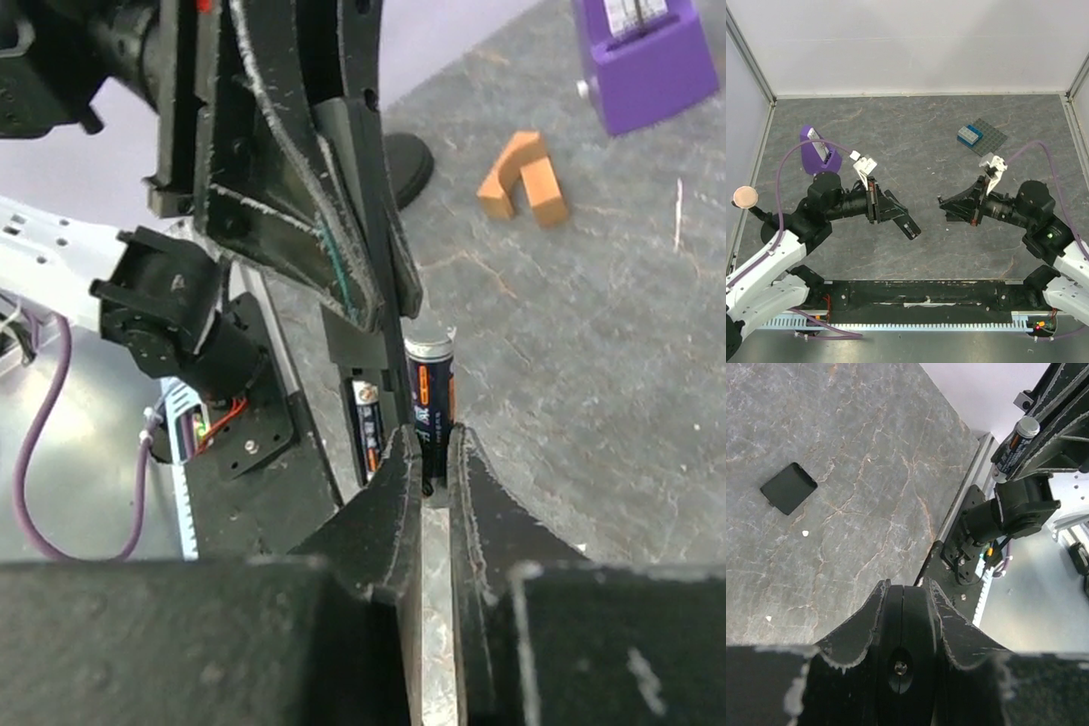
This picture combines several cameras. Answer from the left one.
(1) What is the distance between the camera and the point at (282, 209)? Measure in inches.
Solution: 9.5 inches, roughly.
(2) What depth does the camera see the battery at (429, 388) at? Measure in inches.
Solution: The depth is 5.4 inches.
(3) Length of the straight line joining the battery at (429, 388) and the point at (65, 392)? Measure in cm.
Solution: It comes to 67.3 centimetres.
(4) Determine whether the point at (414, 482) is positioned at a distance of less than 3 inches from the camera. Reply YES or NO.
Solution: NO
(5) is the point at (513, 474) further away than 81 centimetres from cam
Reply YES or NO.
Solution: NO
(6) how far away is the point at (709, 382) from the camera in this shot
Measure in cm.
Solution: The point at (709, 382) sits about 36.7 centimetres away.
